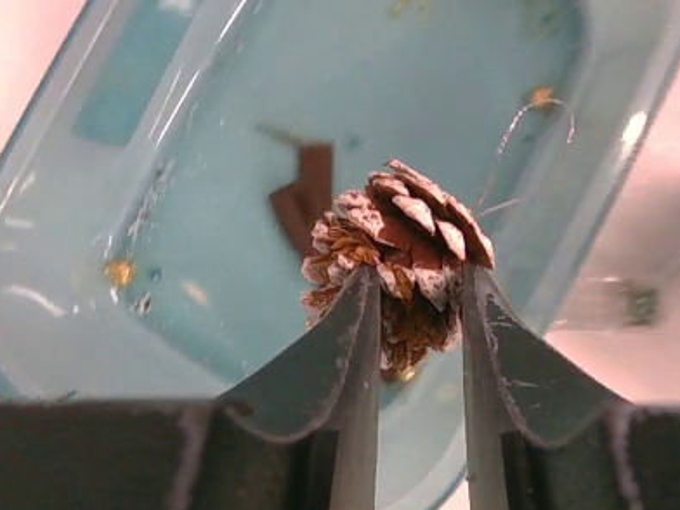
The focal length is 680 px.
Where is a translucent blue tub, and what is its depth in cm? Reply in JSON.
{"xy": [261, 4], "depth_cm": 39.1}
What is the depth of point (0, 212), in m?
0.307
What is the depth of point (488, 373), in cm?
9.0
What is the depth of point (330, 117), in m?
0.389
